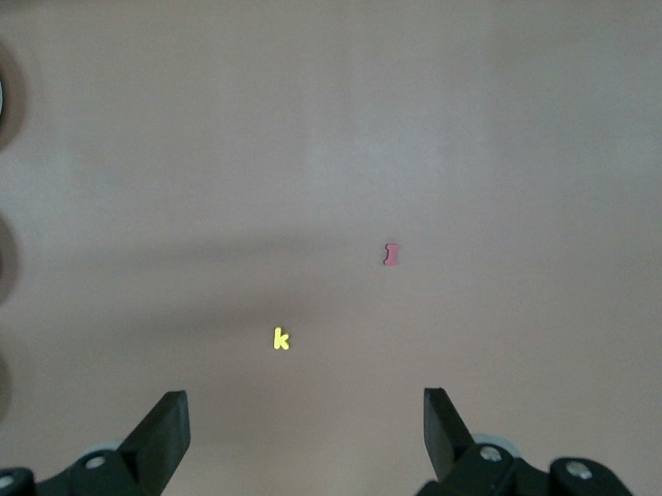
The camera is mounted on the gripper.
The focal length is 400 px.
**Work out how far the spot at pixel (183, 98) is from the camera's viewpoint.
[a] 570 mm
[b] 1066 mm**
a

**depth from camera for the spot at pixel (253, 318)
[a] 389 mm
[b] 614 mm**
b

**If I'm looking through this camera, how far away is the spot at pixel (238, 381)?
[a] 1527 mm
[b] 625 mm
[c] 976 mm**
b

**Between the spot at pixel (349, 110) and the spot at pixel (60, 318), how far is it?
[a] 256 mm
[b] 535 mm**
b

